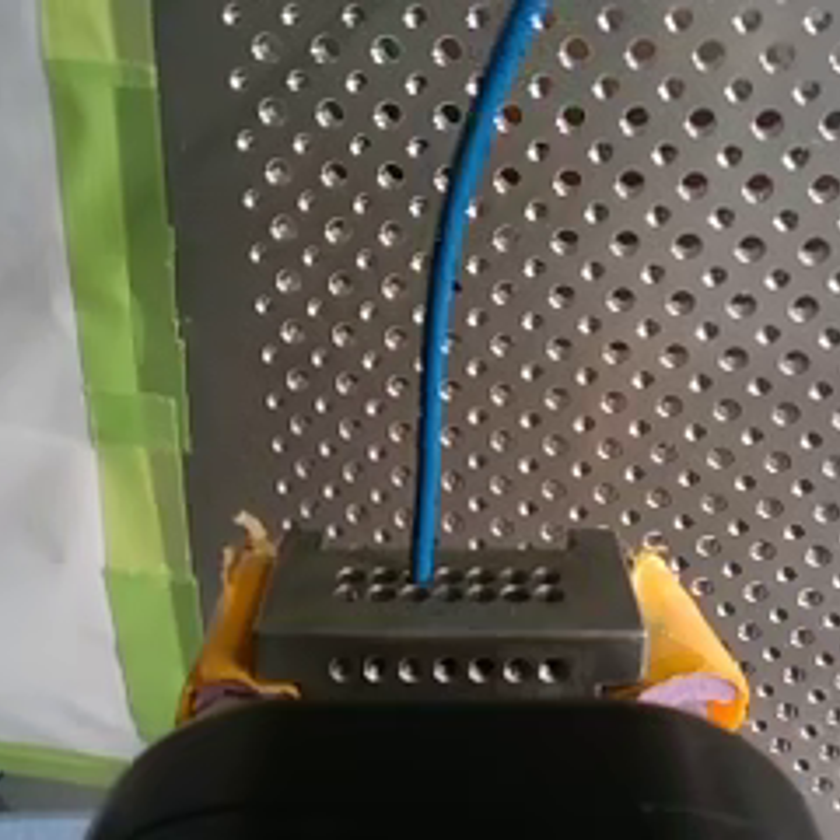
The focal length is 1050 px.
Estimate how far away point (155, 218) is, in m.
0.383
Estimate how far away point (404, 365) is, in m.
0.395
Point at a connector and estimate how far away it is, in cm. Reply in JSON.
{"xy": [449, 614], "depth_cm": 11.4}
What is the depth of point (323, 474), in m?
0.427
